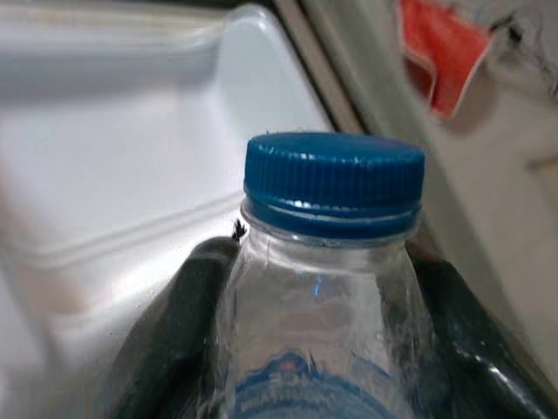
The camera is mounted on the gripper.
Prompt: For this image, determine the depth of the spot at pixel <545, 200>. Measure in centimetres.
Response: roughly 86.0 cm

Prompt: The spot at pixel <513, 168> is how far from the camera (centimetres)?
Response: roughly 85.6 cm

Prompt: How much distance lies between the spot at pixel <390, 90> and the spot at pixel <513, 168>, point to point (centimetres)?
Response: roughly 35.6 cm

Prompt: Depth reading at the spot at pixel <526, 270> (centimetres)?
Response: roughly 83.5 cm

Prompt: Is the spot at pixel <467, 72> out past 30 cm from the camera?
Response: yes

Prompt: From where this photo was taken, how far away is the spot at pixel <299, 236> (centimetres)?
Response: roughly 6.3 cm

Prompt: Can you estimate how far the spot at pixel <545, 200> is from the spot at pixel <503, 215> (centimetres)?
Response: roughly 12.2 cm

